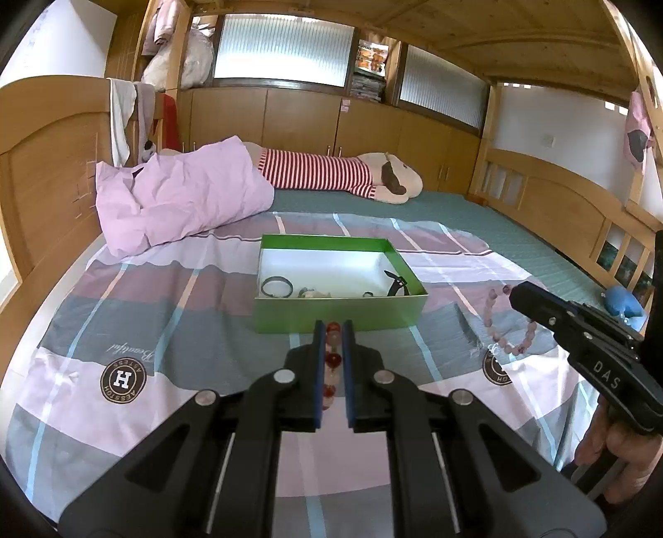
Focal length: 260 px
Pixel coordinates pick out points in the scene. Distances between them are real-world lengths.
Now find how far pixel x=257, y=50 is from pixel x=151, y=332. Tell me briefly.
Taking depth into account, pixel x=151, y=332 and pixel x=257, y=50 are 1.347m apart.

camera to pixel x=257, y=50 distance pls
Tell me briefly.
Pixel x=257, y=50 has a depth from the camera of 0.922m.

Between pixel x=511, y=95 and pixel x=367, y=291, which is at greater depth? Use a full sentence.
When pixel x=511, y=95 and pixel x=367, y=291 are compared by camera distance, the farther is pixel x=511, y=95.

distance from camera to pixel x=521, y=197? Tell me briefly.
The depth of pixel x=521, y=197 is 1.198m.

